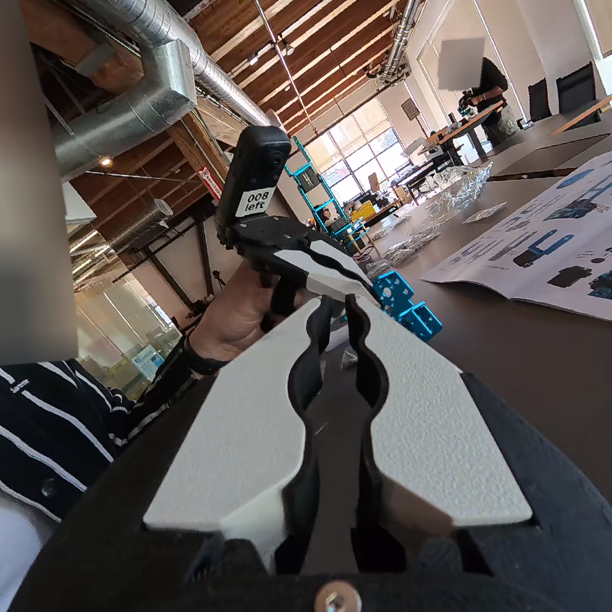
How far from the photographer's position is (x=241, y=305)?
0.39 m

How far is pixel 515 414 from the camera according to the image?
7.8cm

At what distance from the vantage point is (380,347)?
0.10m

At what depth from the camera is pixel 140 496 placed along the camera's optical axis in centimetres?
6.9

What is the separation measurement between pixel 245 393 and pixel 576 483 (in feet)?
0.22

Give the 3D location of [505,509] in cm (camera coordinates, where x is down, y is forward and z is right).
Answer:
(3.4, 6.0, 3.3)

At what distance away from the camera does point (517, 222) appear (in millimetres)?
451

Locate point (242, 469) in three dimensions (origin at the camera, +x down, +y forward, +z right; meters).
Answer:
(0.031, 0.072, -0.011)

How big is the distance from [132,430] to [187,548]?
411 mm

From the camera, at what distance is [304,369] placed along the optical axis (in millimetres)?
100

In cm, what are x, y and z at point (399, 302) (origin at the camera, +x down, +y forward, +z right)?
(-0.1, 29.0, 7.1)

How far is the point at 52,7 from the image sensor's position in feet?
8.30

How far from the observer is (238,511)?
64 mm

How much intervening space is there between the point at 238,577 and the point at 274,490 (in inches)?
0.63

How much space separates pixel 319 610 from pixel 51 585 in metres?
0.04

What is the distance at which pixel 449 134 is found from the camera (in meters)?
4.13

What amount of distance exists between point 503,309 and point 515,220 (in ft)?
0.76
